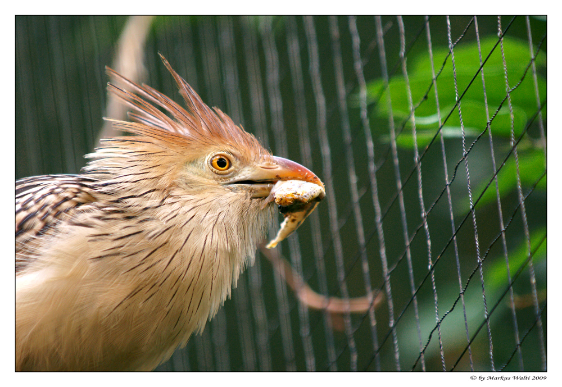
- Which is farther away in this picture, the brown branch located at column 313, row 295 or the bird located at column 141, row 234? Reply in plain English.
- Looks like the brown branch.
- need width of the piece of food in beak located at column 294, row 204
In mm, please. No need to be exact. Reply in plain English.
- I'd put it at 15 mm.
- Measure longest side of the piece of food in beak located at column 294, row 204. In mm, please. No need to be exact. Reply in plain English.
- Roughly 26 mm.
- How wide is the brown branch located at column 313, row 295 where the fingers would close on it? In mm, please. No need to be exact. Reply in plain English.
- Roughly 9 mm.
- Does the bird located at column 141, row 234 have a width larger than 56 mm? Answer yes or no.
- Yes
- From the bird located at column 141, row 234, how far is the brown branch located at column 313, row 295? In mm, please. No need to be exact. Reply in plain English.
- Best guess: 189 mm.
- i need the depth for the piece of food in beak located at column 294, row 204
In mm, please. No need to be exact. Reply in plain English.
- I'd estimate 245 mm.
